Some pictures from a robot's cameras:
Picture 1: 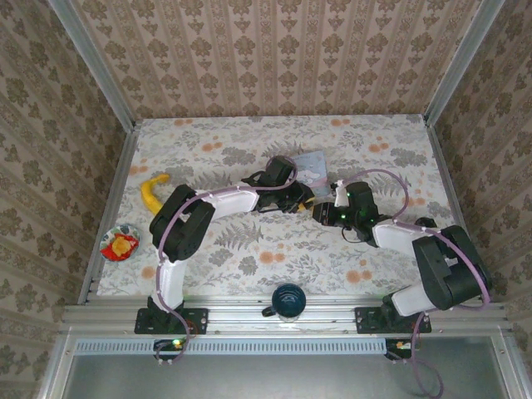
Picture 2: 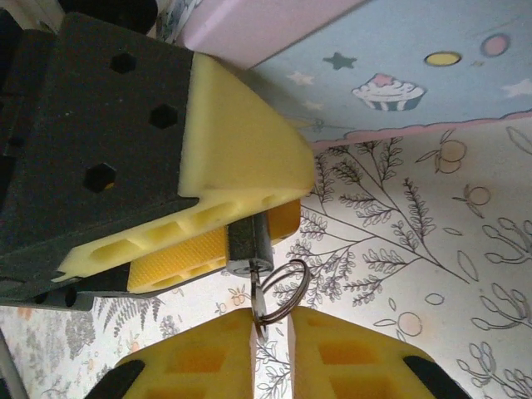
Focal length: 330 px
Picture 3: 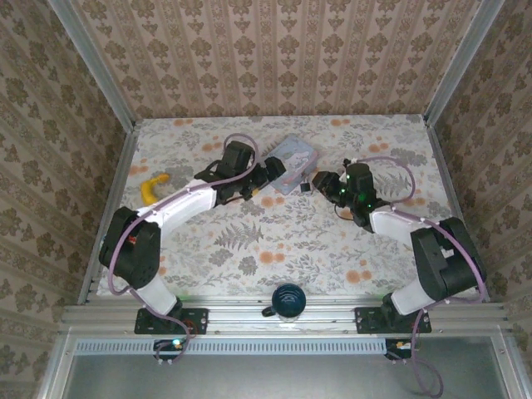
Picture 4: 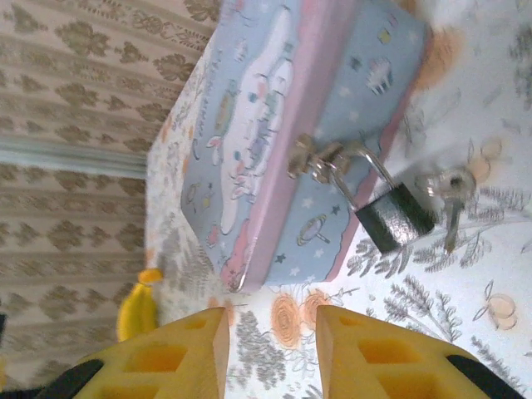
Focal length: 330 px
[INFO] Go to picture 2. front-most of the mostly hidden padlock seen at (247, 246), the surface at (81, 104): The surface at (81, 104)
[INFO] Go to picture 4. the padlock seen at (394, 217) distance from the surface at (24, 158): 808 millimetres
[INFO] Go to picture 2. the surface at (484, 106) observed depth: 78 millimetres
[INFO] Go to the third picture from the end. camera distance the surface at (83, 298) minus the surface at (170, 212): 48 millimetres
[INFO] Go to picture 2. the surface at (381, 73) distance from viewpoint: 70 millimetres
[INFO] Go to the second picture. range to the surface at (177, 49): 72 millimetres
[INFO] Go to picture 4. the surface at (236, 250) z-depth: 185 millimetres
